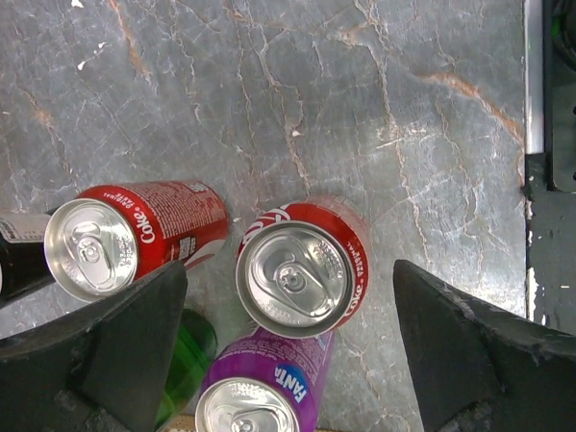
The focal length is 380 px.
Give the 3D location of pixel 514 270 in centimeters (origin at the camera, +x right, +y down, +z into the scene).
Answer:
(15.5, 3.7, 25.2)

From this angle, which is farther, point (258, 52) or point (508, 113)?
point (258, 52)

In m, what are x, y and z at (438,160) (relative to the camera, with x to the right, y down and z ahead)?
(0.103, -0.038, 0.254)

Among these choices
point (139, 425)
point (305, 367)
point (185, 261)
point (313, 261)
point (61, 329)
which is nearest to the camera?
point (61, 329)

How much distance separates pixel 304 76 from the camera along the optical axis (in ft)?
0.876

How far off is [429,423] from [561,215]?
200 mm

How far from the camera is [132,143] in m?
0.303

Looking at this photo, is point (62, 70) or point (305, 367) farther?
point (62, 70)

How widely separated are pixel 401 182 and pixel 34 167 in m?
0.307

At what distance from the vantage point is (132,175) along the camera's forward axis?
1.005 ft

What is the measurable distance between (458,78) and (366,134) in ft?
0.225

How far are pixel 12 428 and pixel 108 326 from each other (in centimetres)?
2.8

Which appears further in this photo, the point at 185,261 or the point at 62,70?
the point at 62,70

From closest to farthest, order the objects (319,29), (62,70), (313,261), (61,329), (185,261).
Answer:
(61,329)
(313,261)
(185,261)
(319,29)
(62,70)

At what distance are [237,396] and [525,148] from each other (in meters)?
0.231

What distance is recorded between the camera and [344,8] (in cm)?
25.5

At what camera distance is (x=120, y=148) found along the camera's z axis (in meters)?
0.306

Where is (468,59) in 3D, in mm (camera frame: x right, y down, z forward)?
(118, -102, 242)

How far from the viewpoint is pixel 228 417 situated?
0.603 feet

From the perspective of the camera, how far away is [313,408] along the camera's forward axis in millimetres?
191

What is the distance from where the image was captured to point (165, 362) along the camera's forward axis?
125mm

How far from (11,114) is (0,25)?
7.2cm

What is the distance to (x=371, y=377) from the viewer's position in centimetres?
28.3
